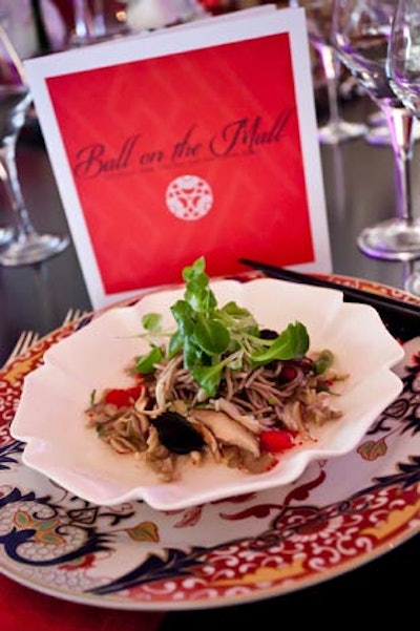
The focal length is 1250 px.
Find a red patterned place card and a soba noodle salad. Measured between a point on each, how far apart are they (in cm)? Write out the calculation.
Red patterned place card: pixel (187, 150), depth ~ 74.5 cm
Soba noodle salad: pixel (217, 387), depth ~ 62.3 cm
Offset across the image ~ 13.6 cm
Depth offset = 74.5 - 62.3 = 12.2 cm
Total distance = sqrt(offset across the image**2 + depth offset**2) = sqrt(13.6**2 + 12.2**2) = 18.3 cm
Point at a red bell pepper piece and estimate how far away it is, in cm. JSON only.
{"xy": [123, 396], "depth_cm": 65.5}
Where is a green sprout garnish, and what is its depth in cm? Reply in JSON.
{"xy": [217, 334], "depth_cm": 62.0}
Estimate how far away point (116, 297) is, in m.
0.778
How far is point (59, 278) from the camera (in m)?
0.883
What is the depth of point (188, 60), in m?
0.725
